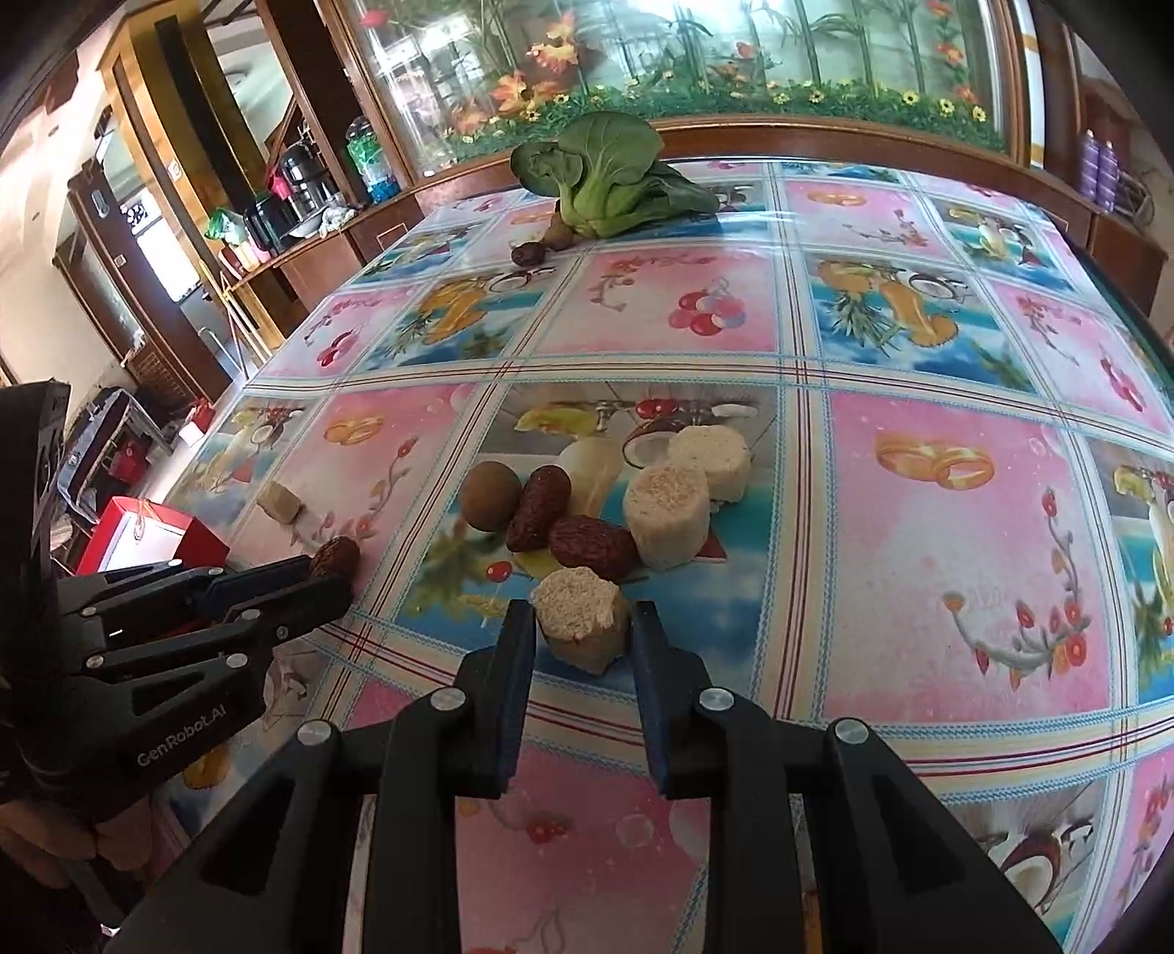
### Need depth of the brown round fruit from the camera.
About 148 mm.

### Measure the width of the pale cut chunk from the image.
About 23 mm.

